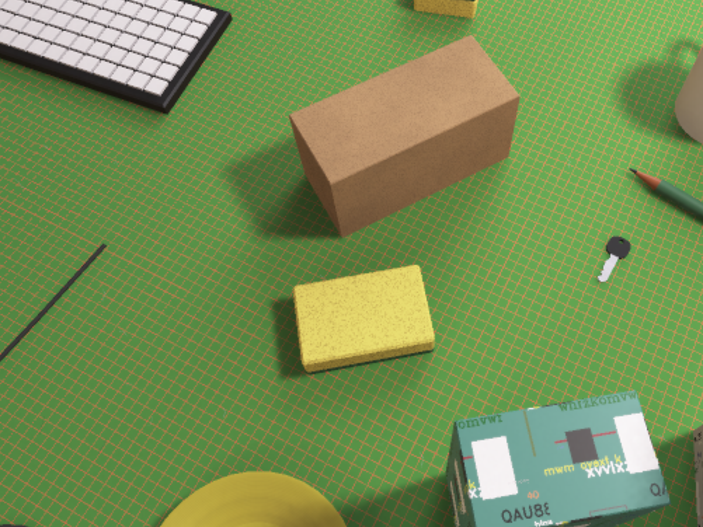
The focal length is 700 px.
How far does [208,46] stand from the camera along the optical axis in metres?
0.709

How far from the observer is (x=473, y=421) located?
366mm

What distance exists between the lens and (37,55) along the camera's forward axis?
0.716 metres

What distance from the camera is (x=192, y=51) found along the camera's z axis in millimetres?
703

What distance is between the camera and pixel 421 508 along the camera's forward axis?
50.9 cm

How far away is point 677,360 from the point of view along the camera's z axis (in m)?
0.536

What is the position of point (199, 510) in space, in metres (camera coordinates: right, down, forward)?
(-0.106, 0.176, 0.510)

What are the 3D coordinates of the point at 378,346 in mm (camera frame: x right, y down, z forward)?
(21, 64, 536)

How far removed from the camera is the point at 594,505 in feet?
1.122

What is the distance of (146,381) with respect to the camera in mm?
572

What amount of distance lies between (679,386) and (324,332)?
0.919 feet

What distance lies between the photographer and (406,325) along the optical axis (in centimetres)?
54.1

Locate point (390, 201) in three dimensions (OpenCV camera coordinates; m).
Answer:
(0.035, -0.053, 0.598)
